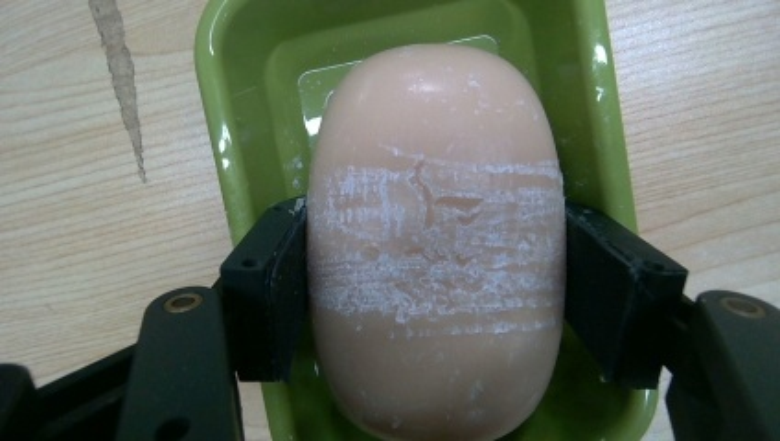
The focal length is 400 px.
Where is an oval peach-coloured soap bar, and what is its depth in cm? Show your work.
Location: (436, 271)
Endpoints: (308, 242), (563, 242)
Apparent span = 563 − 308 = 255 px
True span ≈ 5.1 cm
Distance = focal length × true span / apparent span = 400 × 5.1 / 255 = 8.0 cm
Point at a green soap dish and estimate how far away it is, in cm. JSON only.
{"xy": [280, 48], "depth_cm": 11.8}
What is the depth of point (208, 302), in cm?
6.8
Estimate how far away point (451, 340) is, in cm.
7.4
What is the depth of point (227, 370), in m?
0.054
